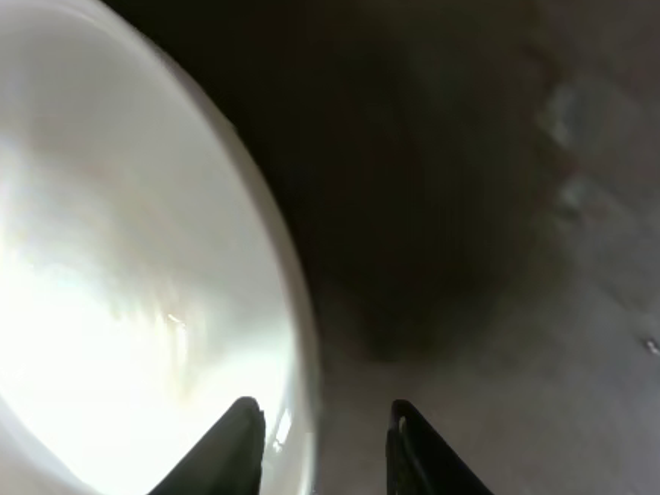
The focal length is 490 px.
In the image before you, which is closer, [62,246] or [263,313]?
[263,313]

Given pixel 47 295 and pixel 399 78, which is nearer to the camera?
pixel 399 78

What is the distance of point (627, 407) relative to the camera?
0.094 m

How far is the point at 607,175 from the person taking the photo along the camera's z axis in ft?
0.278

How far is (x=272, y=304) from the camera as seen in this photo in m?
0.120

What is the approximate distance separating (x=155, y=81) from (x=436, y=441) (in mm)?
98

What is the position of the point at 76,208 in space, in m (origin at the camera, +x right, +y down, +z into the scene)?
(-0.071, -0.011, 0.137)

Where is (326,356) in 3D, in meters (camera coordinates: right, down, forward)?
(-0.001, 0.026, 0.121)

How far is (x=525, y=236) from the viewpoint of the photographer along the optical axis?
0.306ft

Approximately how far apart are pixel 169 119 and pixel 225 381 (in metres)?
0.069

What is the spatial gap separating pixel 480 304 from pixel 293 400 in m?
0.054

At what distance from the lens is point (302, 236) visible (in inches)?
4.48

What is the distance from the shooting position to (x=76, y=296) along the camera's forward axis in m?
0.147

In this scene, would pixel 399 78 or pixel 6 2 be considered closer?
pixel 399 78

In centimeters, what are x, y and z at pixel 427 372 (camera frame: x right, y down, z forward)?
(2.2, 2.8, 11.0)

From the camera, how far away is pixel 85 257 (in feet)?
0.462

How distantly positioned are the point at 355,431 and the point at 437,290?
45 millimetres

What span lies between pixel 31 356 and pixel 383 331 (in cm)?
12.9

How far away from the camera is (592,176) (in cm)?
8.6

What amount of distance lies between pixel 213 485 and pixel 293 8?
0.088 m

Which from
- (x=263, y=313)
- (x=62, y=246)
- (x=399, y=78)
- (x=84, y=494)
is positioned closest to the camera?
(x=399, y=78)

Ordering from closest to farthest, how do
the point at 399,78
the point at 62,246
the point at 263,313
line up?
the point at 399,78
the point at 263,313
the point at 62,246

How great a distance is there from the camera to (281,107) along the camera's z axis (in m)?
0.107
